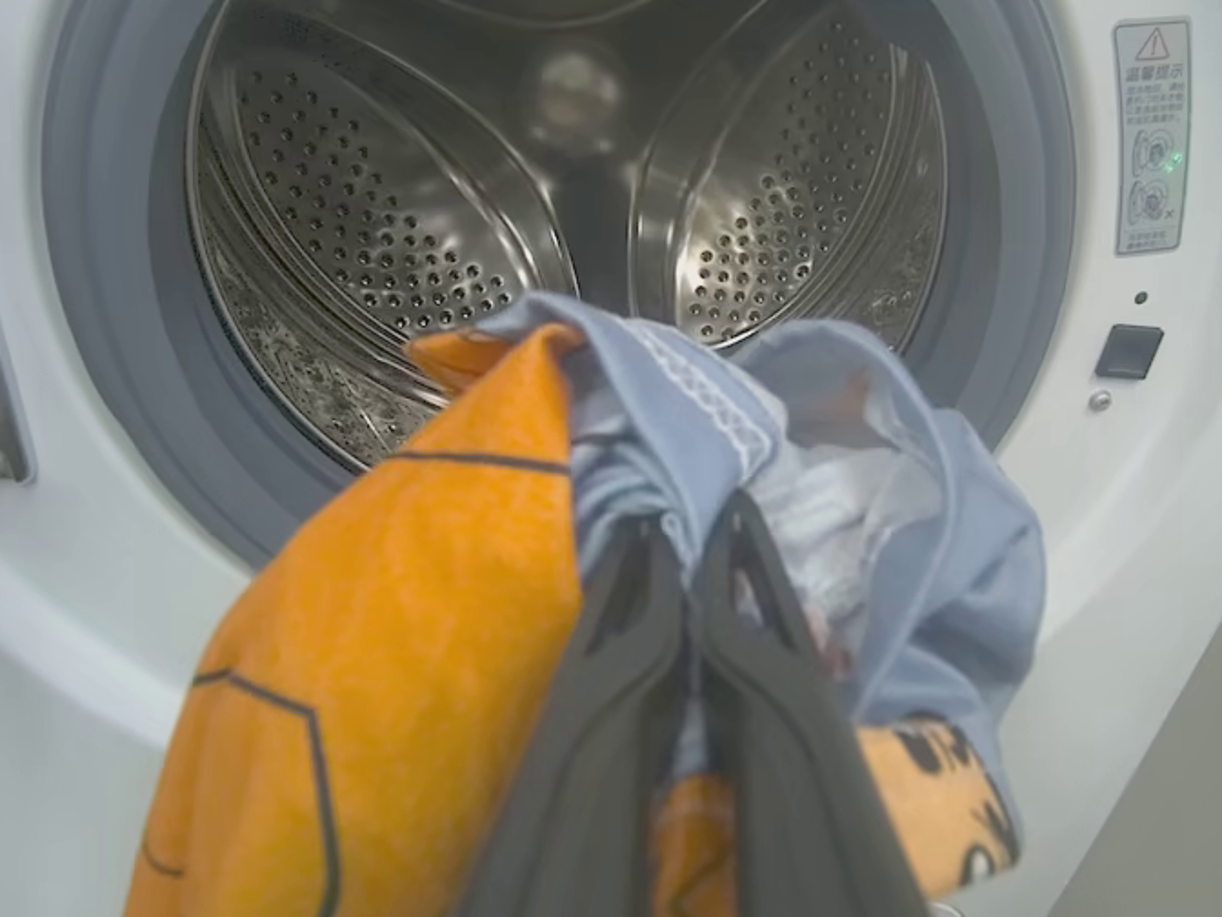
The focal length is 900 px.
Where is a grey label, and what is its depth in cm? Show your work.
Pixel: (1153, 133)
Endpoints: (1152, 20), (1152, 253)
Size in the image = 253 − 20 = 233 px
Real size ≈ 8.2 cm
Distance from the camera = focal length × real size ÷ size in the image = 900 × 8.2 ÷ 233 = 31.7 cm
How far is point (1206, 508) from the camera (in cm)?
36.5
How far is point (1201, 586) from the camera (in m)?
0.387
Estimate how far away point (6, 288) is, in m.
0.256
